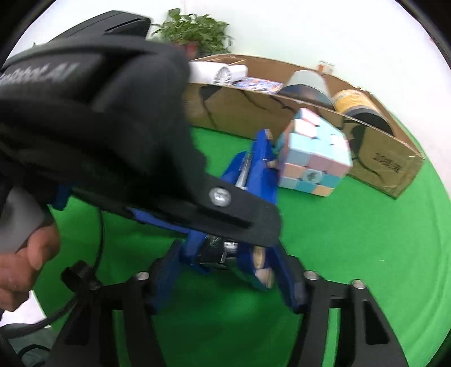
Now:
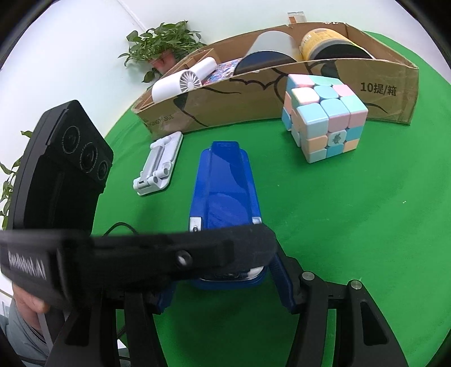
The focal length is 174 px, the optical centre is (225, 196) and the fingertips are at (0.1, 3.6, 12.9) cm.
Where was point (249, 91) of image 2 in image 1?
[279, 114]
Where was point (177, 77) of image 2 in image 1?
[215, 68]
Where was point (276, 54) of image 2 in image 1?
[321, 96]
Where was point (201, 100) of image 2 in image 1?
[228, 100]
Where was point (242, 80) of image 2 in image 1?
[281, 102]
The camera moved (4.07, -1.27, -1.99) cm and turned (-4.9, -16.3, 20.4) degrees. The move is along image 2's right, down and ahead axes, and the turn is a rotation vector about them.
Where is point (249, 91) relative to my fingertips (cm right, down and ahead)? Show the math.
Same point in image 1: (279, 114)
Lens distortion: large, but it mostly cancels out here
Without the rotation = (279, 114) rotated by (4.9, 16.3, -20.4) degrees = (301, 58)
Disparity in x = 301 - 249 = 52 px
Pixels from centre = 301 - 225 = 76 px
Depth = (focal length × move right - pixels from centre × move ahead) / disparity = (174 × 4.07 - 76 × (-1.99)) / 52 = (708.18 - (-151.24)) / 52 = 859.42 / 52 = 16.5 cm
Right of the camera ≈ 2.7 cm
Down from the camera ≈ -11.6 cm
From the fingertips = (right, down, depth) - fingertips = (2.7, -11.6, 16.5) - (0.1, 3.6, 12.9) = (2.6, -15.2, 3.6) cm
Would closing now pinch that exact spot? no
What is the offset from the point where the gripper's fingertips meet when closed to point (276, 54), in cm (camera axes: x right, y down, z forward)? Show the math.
Same point in image 1: (321, 96)
Lens distortion: too large to triangulate
Depth ≈ 12.1 cm
Right of the camera ≈ 4.9 cm
Down from the camera ≈ -13.8 cm
From the fingertips = (right, down, depth) - fingertips = (4.9, -13.8, 12.1) - (0.1, 3.6, 12.9) = (4.8, -17.4, -0.8) cm
Would closing now pinch that exact spot? no
